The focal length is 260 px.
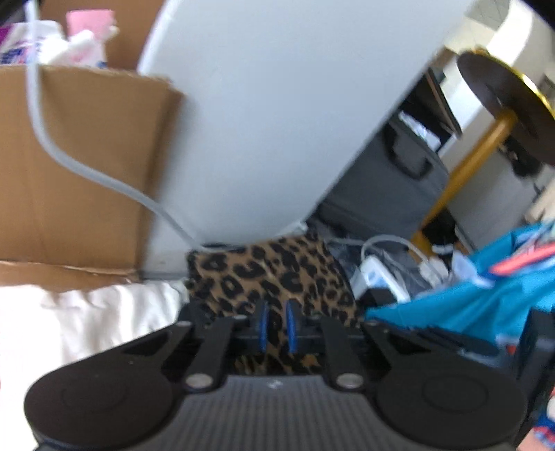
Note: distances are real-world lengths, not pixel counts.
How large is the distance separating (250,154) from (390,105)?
15.4 centimetres

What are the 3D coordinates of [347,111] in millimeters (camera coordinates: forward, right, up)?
(205, 69, 124)

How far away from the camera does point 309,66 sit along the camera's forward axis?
0.159 m

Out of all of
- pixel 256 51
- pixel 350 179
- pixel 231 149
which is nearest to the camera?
pixel 256 51

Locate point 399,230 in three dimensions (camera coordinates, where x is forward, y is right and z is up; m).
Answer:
(0.603, 0.325, 0.044)

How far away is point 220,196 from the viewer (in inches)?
8.89

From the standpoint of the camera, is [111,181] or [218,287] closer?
[111,181]

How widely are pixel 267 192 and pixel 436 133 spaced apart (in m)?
0.541

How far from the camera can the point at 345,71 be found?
0.171 meters

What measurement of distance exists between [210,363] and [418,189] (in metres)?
0.627

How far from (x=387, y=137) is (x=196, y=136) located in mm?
425

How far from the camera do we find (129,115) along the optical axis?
0.129 meters

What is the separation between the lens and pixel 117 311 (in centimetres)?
20.2

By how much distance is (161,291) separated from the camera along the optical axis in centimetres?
24.5

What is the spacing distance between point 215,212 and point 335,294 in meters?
0.141

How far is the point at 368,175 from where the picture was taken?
0.495 meters

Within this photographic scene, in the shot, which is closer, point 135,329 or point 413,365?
point 413,365

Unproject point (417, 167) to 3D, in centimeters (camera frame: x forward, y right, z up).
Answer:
(50.4, 33.2, 18.5)

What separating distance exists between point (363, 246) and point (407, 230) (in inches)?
6.76

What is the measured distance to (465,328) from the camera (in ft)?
0.708

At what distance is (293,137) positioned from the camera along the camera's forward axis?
208mm

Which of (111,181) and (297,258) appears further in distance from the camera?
(297,258)

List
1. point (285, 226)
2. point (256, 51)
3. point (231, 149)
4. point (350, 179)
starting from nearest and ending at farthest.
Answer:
1. point (256, 51)
2. point (231, 149)
3. point (285, 226)
4. point (350, 179)
